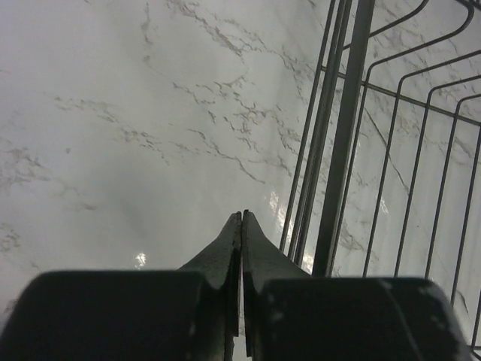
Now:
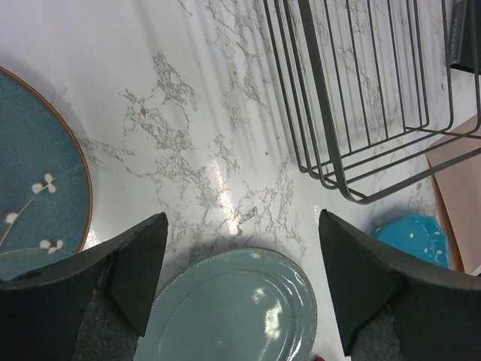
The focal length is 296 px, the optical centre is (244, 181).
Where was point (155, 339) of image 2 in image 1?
out of view
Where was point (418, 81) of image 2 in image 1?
out of view
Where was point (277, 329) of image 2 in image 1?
out of view
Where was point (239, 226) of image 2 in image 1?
out of view
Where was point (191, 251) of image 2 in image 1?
out of view
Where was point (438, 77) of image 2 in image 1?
out of view
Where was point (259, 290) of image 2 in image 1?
out of view
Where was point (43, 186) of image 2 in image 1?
out of view
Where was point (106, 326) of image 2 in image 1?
on the gripper
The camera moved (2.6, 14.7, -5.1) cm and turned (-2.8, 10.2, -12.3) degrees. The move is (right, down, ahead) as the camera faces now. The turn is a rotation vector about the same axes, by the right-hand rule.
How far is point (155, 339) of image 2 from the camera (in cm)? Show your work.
Match in image 1: out of view, so can't triangulate
Depth: about 29.5 cm
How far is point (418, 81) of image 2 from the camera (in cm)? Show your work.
Match in image 1: out of view, so can't triangulate
Depth: about 41.2 cm
